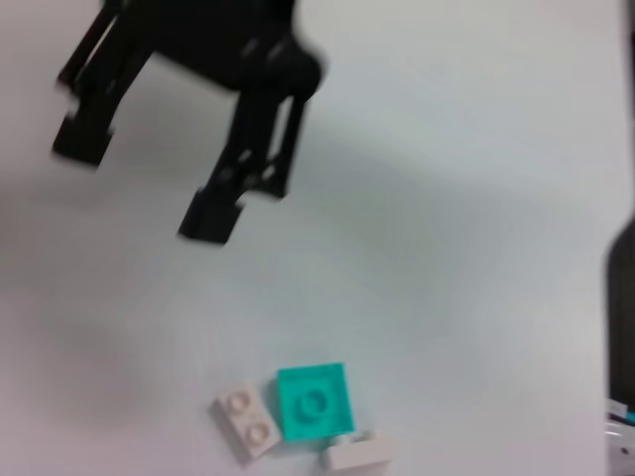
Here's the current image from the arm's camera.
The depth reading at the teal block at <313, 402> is 276 mm.
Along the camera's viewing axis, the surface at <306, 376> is 279 mm out.
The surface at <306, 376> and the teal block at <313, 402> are 12 mm apart.
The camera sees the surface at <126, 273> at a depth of 291 mm.
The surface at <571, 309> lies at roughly 327 mm from the camera.
